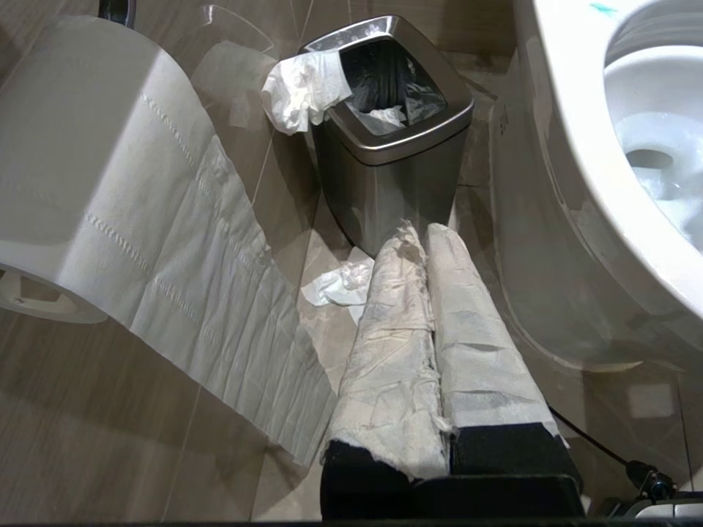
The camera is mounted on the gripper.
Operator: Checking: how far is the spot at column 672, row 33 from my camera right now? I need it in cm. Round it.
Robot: 52
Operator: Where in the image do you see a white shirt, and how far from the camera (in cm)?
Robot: not in view
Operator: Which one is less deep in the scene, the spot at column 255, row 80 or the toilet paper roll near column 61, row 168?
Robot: toilet paper roll near column 61, row 168
